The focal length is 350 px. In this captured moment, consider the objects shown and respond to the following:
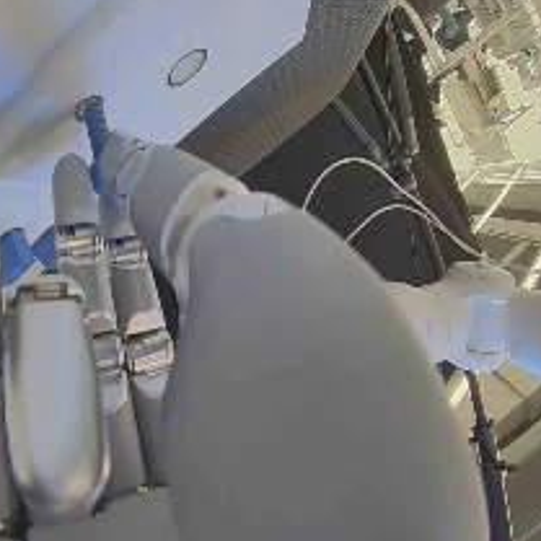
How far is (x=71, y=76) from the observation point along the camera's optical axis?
9.6 centimetres

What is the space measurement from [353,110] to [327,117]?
67 millimetres

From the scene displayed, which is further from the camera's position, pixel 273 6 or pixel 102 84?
pixel 273 6

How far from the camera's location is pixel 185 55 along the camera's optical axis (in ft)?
0.470

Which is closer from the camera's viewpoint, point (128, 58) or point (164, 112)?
point (128, 58)

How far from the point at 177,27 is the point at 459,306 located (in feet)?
1.362

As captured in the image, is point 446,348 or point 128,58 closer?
point 128,58

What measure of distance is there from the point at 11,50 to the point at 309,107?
19.08 inches

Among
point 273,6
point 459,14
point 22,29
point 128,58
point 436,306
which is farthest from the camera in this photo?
point 459,14

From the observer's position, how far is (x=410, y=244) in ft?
2.326

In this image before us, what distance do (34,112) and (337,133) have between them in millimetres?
660

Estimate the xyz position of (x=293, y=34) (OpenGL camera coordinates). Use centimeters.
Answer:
(2.0, 13.0, -22.4)

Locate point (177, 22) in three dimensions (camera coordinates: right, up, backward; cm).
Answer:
(-3.3, 7.6, -11.7)

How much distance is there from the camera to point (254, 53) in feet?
0.669

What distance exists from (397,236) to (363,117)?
0.210 m

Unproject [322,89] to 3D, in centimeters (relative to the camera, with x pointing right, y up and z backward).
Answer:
(7.6, 20.0, -46.4)

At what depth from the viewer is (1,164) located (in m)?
0.102

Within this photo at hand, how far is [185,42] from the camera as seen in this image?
0.440ft

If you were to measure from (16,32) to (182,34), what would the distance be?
76mm

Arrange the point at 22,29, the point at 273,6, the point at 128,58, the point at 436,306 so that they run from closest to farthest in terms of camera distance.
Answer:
the point at 22,29 → the point at 128,58 → the point at 273,6 → the point at 436,306

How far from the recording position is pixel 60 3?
0.222ft

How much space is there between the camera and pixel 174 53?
135 mm

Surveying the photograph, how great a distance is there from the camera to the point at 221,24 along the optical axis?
0.469 ft
